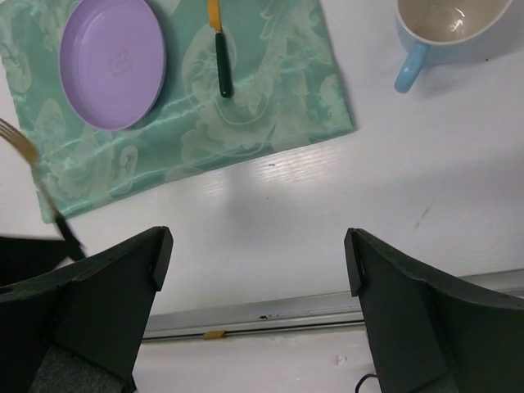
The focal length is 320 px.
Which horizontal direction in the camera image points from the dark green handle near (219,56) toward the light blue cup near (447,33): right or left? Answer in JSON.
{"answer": "right"}

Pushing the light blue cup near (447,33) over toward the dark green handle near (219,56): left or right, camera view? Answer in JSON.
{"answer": "left"}

